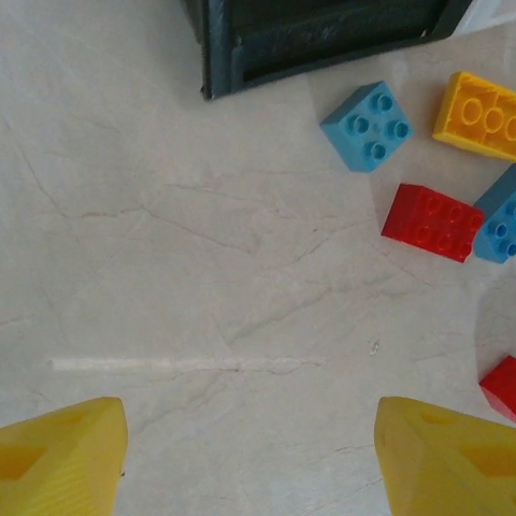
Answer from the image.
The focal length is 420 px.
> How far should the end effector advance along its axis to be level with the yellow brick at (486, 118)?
17.1cm
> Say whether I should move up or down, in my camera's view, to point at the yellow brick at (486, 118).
up
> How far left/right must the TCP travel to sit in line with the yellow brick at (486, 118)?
right by 13.1cm
